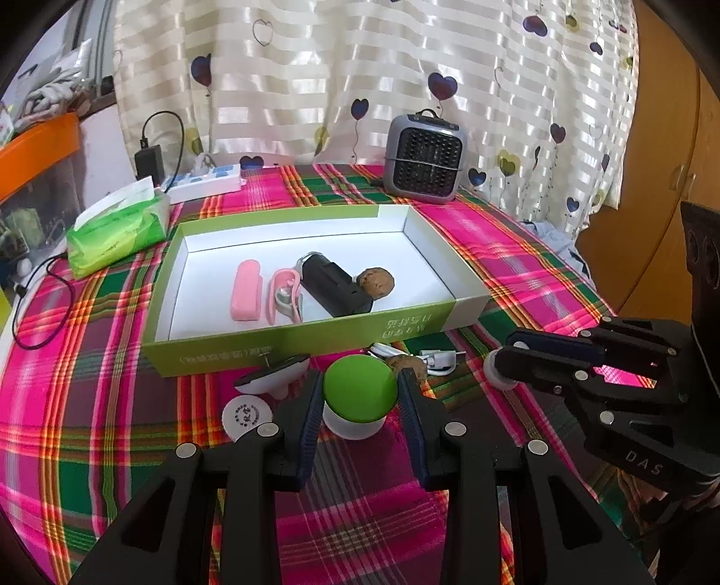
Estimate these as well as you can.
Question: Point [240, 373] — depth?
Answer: Approx. 15.9 cm.

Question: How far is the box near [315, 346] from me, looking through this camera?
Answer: Approx. 16.7 cm.

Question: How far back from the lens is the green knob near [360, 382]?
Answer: Approx. 11.6 cm.

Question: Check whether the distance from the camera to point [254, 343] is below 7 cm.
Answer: No.

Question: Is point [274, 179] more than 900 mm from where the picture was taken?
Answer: No.

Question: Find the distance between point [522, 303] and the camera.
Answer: Approx. 24.8 cm.

